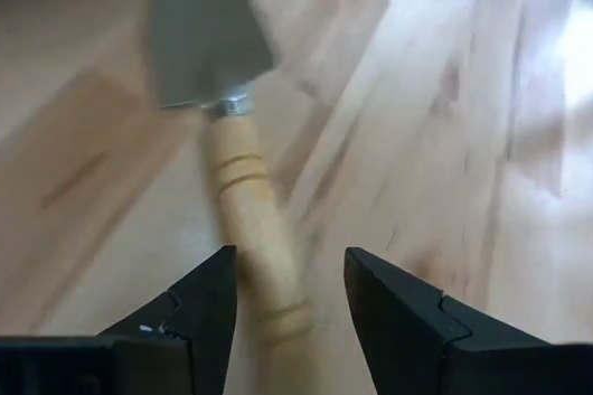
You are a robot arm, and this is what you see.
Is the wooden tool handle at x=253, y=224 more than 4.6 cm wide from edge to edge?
no
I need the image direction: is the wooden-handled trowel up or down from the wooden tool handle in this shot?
up
